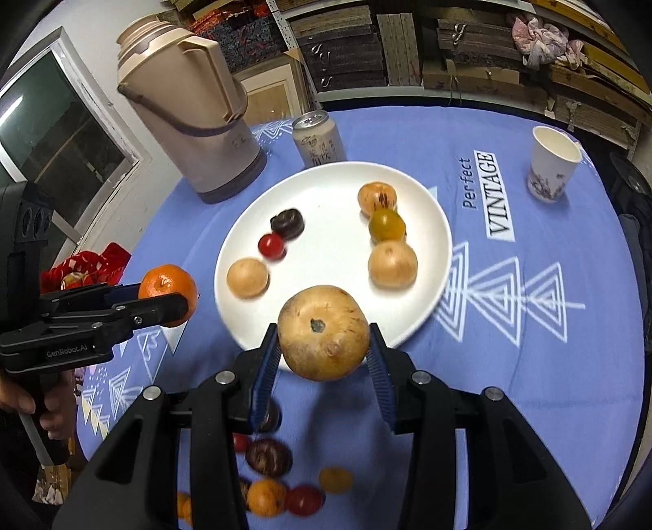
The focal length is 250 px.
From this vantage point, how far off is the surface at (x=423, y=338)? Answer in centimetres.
Around 20 centimetres.
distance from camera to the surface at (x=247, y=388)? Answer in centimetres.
Around 7 centimetres.
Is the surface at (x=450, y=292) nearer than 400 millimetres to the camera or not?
Yes.
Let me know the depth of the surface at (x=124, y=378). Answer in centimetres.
Around 28 centimetres.
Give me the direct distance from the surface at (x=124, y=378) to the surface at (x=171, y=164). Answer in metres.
Around 1.29 metres.
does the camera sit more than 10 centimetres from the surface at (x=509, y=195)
Yes.
